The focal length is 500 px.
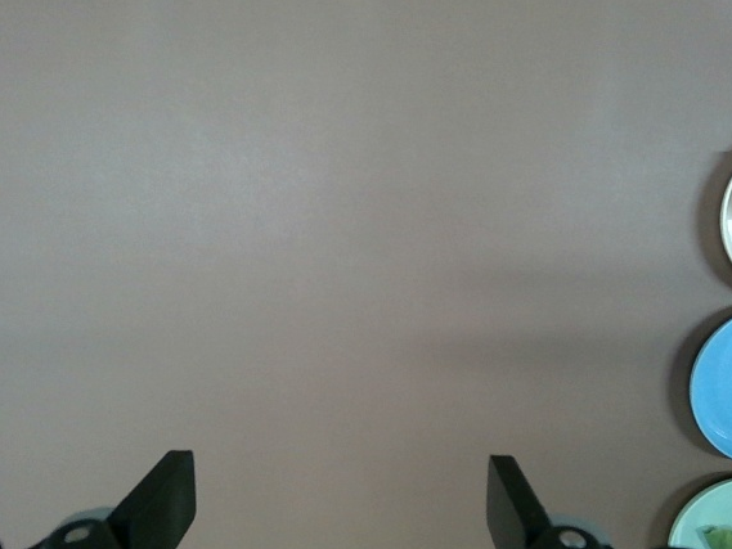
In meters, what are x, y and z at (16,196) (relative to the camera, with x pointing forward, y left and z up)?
(0.576, 0.402, 0.090)

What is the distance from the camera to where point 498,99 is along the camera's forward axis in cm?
55.8

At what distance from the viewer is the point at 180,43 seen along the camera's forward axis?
21.97 inches

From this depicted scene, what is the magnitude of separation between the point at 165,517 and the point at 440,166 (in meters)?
0.495

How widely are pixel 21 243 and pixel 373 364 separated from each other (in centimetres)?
43.4

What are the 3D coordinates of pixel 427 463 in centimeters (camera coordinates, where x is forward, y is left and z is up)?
(59.8, -7.5, -23.1)

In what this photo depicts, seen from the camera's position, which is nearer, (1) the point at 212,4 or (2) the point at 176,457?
(2) the point at 176,457

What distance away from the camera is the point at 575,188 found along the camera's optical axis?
56.6 cm

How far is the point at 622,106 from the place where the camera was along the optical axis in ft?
1.827

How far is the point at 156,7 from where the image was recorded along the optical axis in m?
0.555

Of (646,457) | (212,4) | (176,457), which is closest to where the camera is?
(176,457)

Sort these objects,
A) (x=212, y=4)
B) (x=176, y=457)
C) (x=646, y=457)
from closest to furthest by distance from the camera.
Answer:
(x=176, y=457), (x=212, y=4), (x=646, y=457)

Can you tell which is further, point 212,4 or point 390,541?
point 390,541

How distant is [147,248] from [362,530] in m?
0.428

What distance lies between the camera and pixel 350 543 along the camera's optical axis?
608 millimetres

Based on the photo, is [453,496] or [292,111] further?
[453,496]

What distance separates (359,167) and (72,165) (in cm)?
32.7

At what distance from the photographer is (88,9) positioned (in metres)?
0.556

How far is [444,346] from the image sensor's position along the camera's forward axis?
58.5cm

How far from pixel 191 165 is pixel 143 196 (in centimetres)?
6.6

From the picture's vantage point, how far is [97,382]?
59.5cm

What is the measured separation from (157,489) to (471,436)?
0.523 metres

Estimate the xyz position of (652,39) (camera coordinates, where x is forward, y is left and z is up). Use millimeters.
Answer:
(550, -317, 260)
